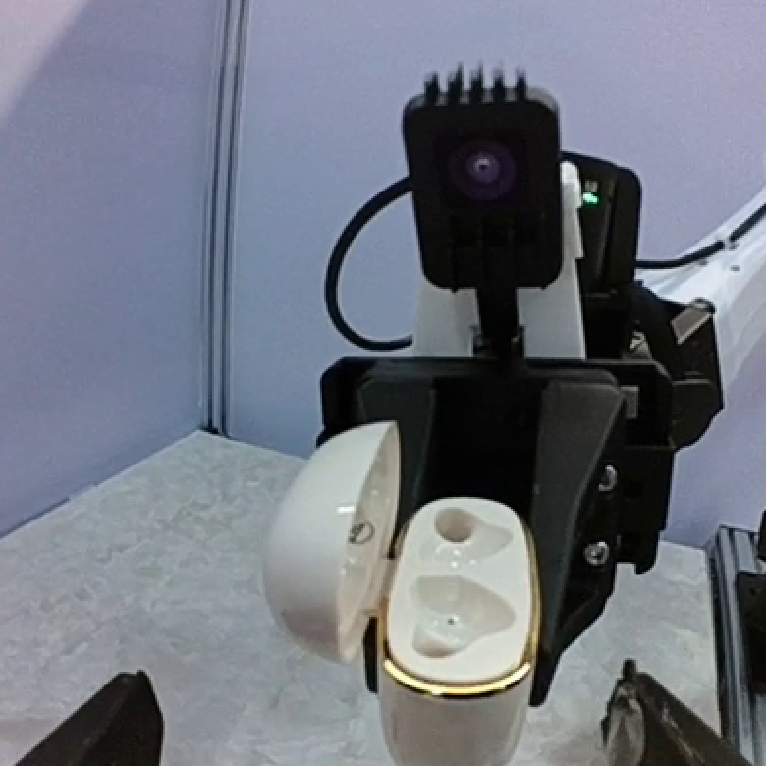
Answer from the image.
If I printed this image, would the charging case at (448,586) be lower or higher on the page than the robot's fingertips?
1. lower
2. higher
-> 2.
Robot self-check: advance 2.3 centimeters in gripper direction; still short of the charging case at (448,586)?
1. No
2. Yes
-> 1.
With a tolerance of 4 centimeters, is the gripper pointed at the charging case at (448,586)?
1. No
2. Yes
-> 2.
